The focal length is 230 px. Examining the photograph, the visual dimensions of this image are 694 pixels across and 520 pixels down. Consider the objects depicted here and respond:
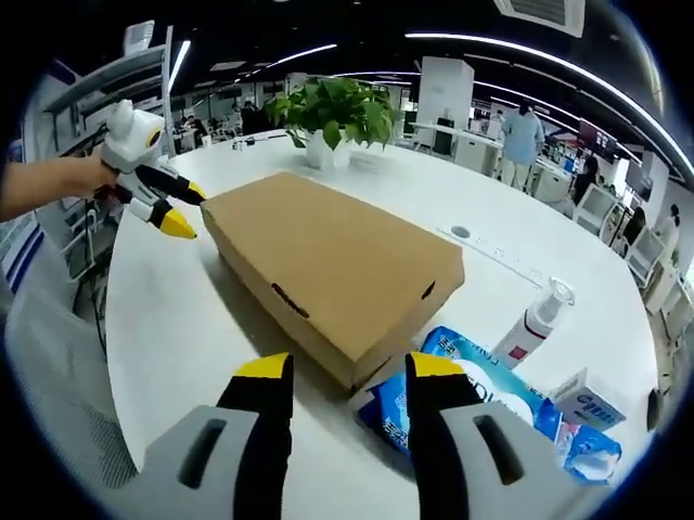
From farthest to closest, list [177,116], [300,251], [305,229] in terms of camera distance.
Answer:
[177,116]
[305,229]
[300,251]

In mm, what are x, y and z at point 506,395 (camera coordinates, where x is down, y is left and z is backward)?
(118, -133, -130)

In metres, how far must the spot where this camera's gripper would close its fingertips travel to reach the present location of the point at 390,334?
0.017

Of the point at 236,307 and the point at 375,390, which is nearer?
the point at 375,390

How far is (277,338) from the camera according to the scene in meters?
0.217

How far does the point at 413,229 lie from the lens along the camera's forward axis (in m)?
0.212

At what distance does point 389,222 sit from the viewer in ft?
0.720

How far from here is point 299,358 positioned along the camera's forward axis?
202 mm

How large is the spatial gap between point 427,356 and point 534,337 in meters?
0.119

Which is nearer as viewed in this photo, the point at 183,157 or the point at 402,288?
the point at 402,288

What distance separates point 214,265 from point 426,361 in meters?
0.314

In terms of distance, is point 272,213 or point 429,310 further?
point 272,213

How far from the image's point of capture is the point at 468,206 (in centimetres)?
50.4

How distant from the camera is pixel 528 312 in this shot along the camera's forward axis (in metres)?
0.143

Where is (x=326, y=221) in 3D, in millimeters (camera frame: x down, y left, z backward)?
(-33, 21, -222)

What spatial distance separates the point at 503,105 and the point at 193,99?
8587 millimetres

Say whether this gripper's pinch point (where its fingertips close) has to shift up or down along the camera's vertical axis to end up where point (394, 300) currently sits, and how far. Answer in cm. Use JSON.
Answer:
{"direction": "up", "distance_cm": 2.6}

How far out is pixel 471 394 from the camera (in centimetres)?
6.5

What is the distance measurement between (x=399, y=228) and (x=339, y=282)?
0.288ft

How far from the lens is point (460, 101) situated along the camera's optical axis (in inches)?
153.40

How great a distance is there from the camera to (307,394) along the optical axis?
17.3cm

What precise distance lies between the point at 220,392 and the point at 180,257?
10.03 inches

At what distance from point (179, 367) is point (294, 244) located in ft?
0.609

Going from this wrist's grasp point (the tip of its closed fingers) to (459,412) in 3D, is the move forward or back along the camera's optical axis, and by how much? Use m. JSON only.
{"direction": "back", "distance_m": 0.073}

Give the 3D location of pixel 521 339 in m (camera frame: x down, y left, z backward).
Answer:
(0.071, -0.146, -0.142)

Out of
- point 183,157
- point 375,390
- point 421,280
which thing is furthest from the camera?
point 183,157

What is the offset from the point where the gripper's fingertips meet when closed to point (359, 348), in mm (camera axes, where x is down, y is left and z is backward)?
(-4, 5, 8)
